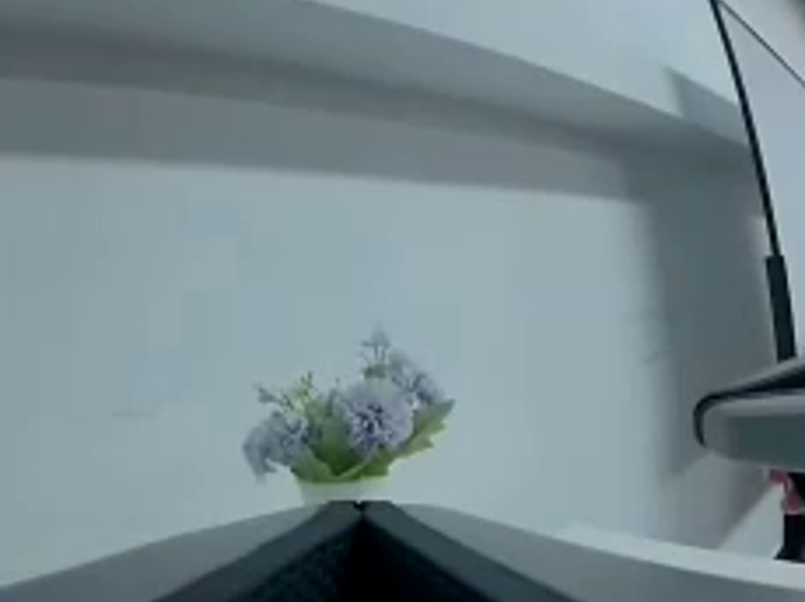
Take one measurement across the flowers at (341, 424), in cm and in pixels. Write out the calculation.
Real size ≈ 16.6 cm
Edges: (254, 468), (433, 379)
Apparent size = √((433 − 254)² + (468 − 379)²) = 200 px
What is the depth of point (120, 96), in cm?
60.3
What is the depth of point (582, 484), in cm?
93.0
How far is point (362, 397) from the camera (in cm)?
40.1
